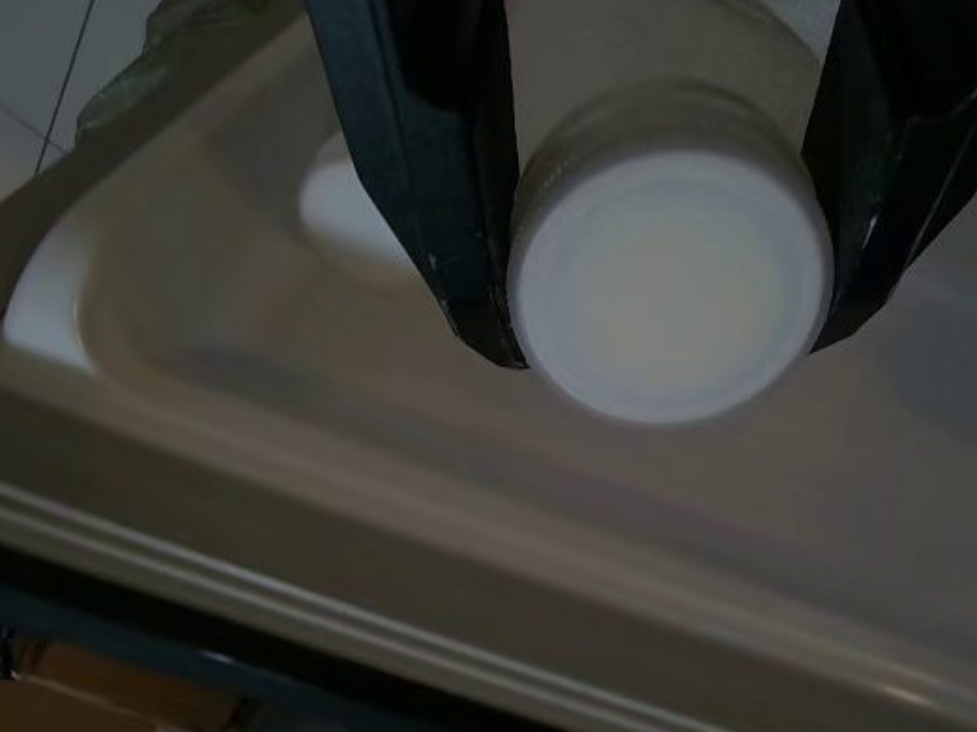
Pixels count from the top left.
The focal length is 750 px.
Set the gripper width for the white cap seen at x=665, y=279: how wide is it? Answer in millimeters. Close to 33 millimeters.
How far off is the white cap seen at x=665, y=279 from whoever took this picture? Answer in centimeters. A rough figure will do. 8 centimeters or so.
